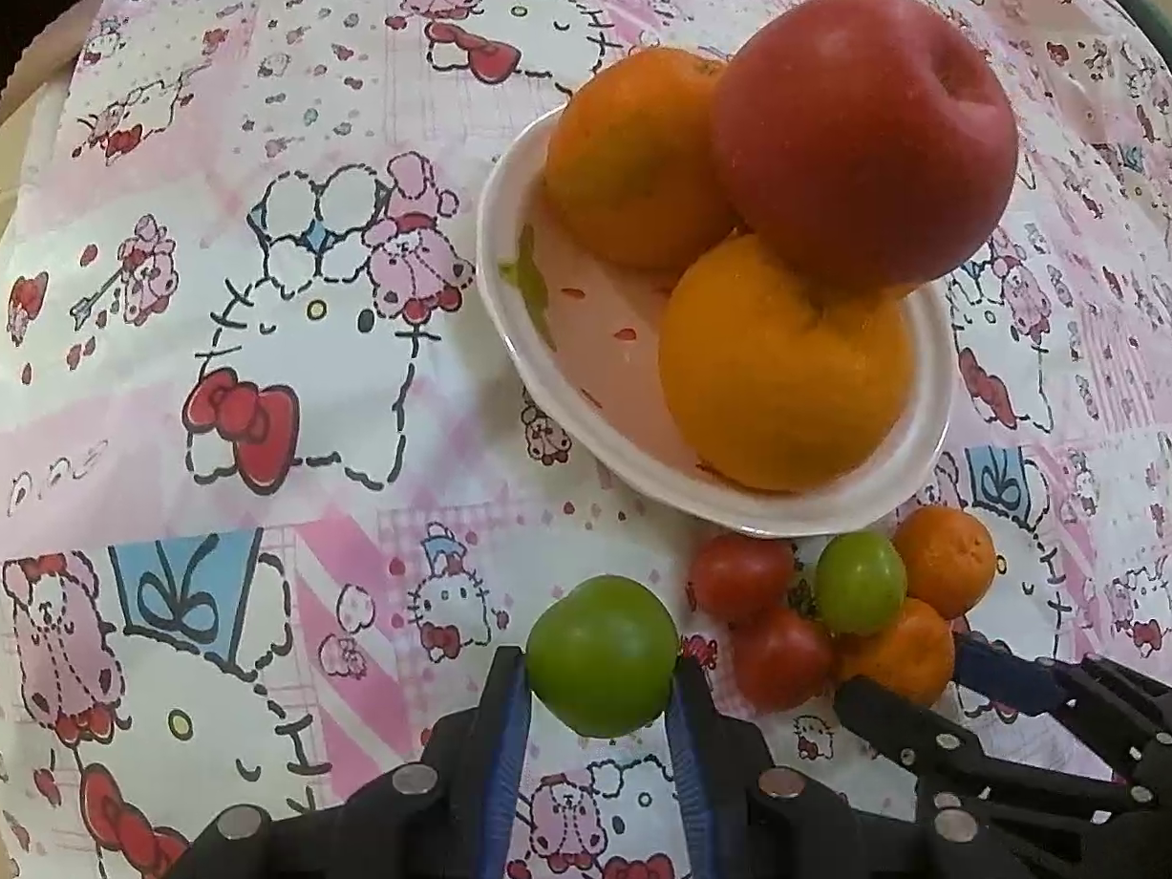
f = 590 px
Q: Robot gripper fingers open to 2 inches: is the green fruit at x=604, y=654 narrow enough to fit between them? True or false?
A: True
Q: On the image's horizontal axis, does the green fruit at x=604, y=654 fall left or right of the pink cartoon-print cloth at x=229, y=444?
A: right
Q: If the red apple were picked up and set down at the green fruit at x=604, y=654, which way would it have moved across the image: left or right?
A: left
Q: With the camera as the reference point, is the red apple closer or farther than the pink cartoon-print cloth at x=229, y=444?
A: closer
